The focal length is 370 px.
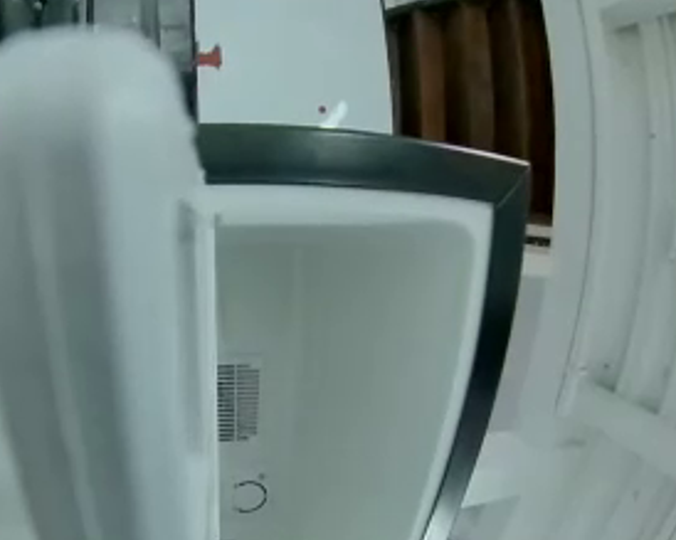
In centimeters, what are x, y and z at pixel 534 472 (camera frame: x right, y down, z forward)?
(97.2, 85.7, 160.3)

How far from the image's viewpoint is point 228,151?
0.124 metres

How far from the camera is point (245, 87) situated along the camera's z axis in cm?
152.4

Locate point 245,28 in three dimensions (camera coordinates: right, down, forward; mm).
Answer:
(-317, -1047, 1521)

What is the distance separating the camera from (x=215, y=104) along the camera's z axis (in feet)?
4.891

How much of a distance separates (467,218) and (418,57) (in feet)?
7.347

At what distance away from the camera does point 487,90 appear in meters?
1.969

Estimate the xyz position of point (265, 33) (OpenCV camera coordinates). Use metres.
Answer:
(-0.241, -1.023, 1.547)

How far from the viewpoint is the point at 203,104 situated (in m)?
1.476

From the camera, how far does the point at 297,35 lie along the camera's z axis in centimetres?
159.0

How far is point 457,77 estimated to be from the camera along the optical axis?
202.4cm

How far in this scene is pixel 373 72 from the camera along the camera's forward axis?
1704 millimetres

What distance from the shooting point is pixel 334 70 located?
1.643 m

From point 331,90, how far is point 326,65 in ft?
0.373
